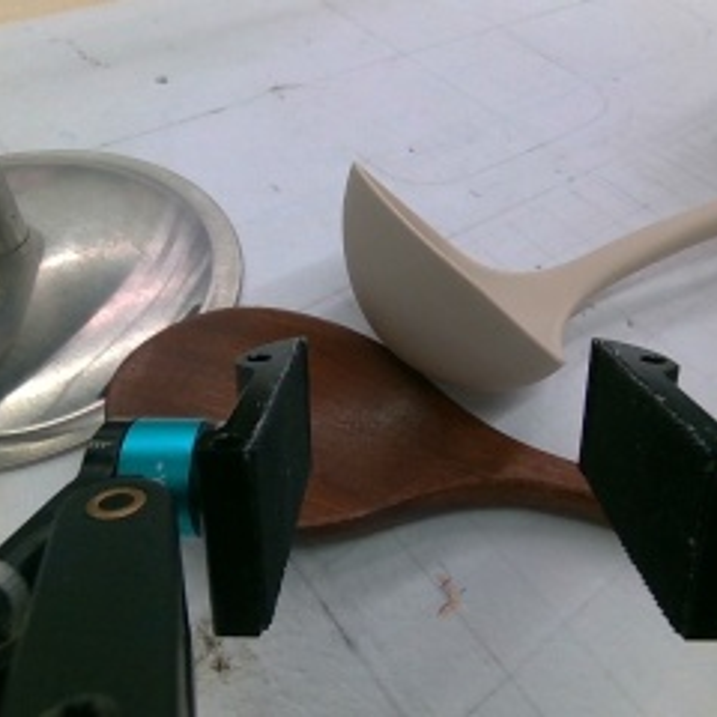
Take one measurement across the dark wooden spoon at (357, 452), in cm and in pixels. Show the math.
Physical span: about 5.9 cm
Opposite edges: (307, 536), (409, 368)
Apparent span = sqrt((409 - 307)^2 + (536 - 368)^2) = 197 px
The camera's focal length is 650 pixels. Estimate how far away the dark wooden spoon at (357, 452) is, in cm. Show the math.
Depth = focal length * physical span / apparent span = 650 * 5.9 / 197 = 19.5 cm
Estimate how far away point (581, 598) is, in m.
0.166
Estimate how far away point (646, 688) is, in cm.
15.3
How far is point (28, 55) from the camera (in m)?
0.314
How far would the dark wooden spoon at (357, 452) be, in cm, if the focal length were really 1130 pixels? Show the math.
Depth = focal length * physical span / apparent span = 1130 * 5.9 / 197 = 33.8 cm
